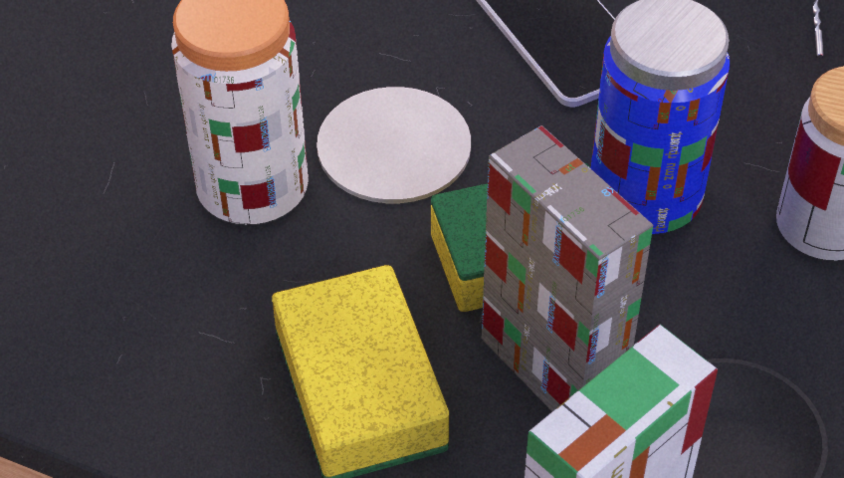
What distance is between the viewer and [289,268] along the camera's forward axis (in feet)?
3.305

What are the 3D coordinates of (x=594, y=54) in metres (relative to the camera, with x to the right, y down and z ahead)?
(0.120, -0.128, 1.117)

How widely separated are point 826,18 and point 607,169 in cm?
26.3

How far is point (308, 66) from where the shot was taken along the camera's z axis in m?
1.123

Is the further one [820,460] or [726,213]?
[726,213]

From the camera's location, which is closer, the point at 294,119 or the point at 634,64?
the point at 634,64

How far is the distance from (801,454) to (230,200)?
0.378 metres

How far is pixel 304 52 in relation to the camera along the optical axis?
113.2 cm

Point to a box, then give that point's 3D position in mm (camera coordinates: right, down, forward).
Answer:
(558, 267), at (72, 15, 841)

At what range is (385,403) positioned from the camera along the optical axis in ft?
2.942

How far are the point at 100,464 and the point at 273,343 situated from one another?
0.127 metres

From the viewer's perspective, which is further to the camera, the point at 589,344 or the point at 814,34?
the point at 814,34

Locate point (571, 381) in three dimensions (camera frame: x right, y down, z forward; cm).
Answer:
(8.3, 8.0, 89.6)

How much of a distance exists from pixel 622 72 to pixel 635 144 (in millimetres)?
50

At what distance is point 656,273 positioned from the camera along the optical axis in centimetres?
100.3

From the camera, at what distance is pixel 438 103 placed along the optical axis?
1.094m

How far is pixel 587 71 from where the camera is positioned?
1107 mm

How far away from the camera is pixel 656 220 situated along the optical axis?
1006mm
